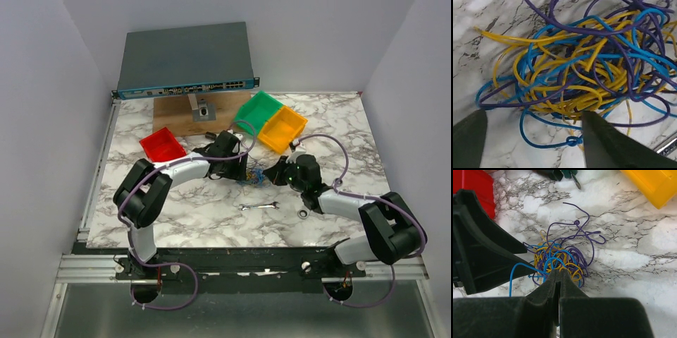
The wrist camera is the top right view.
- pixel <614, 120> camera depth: 20.6 centimeters
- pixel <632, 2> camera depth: 17.5 centimeters
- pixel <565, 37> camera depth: 15.7 centimeters
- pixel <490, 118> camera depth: 16.6 centimeters
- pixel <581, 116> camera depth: 15.7 centimeters
